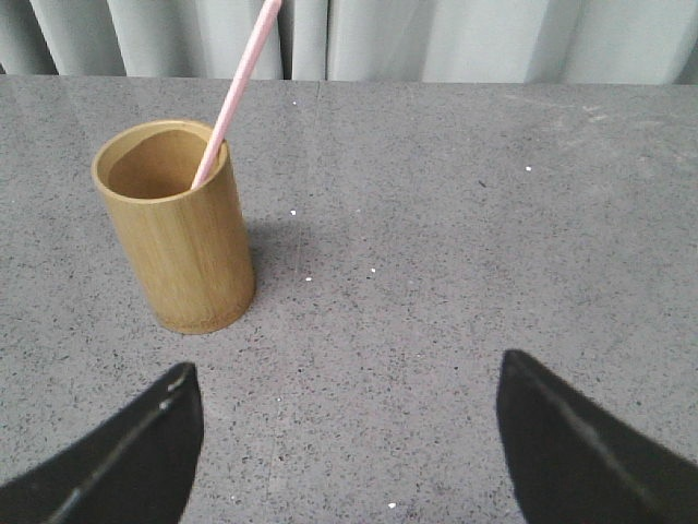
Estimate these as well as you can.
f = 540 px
The side-to-side move that centers the gripper on the pink chopstick @ (255, 51) is 5.4 cm left.
Measured along the approach axis, the fingertips are short of the pink chopstick @ (255, 51) by 22.1 cm.
Looking through the wrist camera, the vertical separation between the gripper's forward line and the pink chopstick @ (255, 51) is 6.8 cm up.
